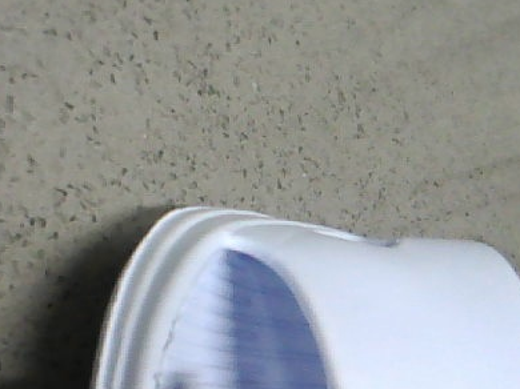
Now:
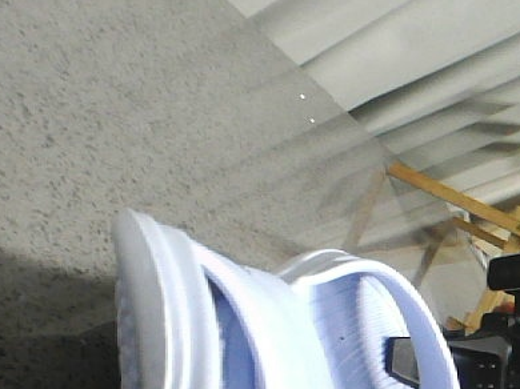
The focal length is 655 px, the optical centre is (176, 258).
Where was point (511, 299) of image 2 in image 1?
out of view
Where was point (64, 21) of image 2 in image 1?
out of view
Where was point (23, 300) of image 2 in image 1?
hidden
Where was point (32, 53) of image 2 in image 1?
[348, 30]
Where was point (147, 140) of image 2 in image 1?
[448, 137]
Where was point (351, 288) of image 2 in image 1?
out of view
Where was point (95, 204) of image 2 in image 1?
[397, 208]
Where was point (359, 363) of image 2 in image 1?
out of view
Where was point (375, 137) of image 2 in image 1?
out of view
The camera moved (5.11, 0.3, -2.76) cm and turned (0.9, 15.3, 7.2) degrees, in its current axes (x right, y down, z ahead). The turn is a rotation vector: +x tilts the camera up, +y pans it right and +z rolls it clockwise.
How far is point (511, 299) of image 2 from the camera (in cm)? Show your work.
Match in image 1: out of view, so can't triangulate
Estimated depth: about 44.3 cm
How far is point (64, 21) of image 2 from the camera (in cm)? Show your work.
Match in image 1: out of view, so can't triangulate
Estimated depth: about 33.9 cm
